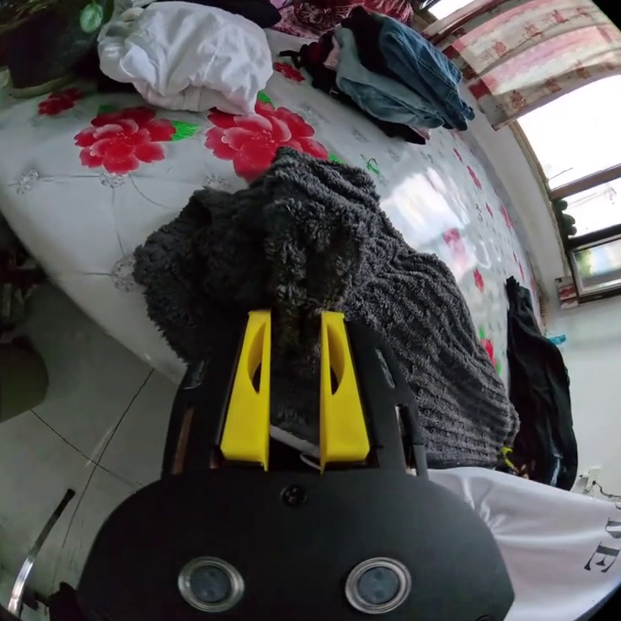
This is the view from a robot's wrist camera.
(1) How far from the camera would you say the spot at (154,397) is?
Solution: 82.4 centimeters
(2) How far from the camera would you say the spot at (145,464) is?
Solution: 72.6 centimeters
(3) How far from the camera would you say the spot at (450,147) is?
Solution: 88.3 centimeters
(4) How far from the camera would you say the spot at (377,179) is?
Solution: 42.1 centimeters
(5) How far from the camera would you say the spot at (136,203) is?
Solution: 19.0 centimeters
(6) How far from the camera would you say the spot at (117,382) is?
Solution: 75.2 centimeters
